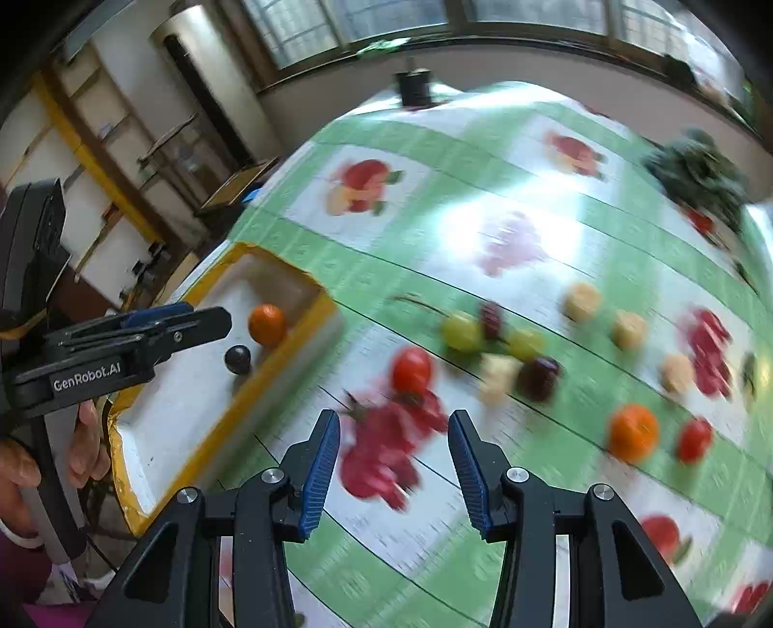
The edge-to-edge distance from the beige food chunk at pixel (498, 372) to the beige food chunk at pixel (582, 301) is 6.4 cm.
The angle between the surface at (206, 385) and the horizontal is 1 deg.
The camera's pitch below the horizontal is 52 deg.
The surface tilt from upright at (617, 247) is 90 deg.
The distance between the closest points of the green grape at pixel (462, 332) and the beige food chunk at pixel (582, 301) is 6.8 cm.
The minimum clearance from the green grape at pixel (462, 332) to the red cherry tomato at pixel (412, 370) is 1.6 cm.
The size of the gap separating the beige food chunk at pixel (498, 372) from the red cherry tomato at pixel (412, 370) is 3.3 cm.
